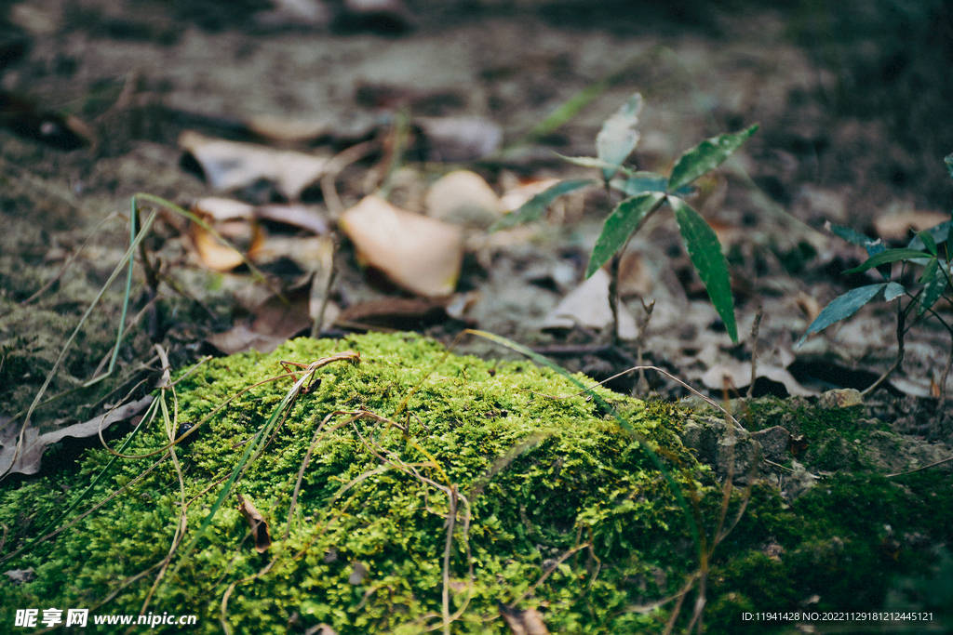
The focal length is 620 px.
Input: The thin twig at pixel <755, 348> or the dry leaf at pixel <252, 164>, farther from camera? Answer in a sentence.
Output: The more distant is the dry leaf.
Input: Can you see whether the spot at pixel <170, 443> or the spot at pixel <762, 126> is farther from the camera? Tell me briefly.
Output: The spot at pixel <762, 126>.
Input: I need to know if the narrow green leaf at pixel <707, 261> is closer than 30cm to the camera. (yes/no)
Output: yes
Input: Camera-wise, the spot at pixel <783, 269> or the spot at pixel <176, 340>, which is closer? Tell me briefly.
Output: Closer: the spot at pixel <176, 340>
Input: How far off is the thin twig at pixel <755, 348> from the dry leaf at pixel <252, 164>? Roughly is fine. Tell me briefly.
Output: Roughly 26cm in a straight line.
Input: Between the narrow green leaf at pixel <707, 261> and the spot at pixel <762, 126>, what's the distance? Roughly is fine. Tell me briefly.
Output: Close to 28cm.
